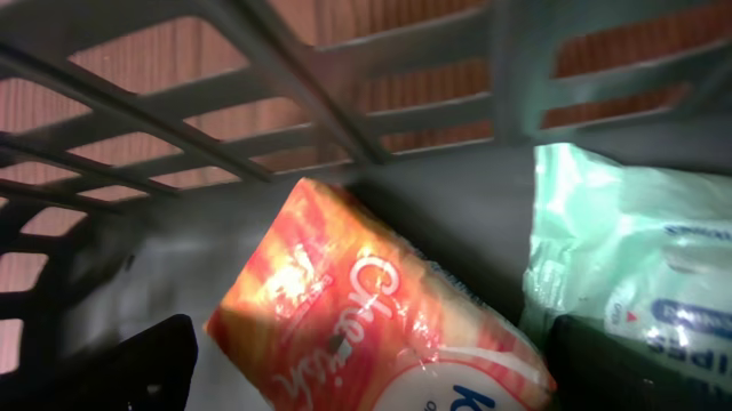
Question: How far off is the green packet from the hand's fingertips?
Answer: 6.2 centimetres

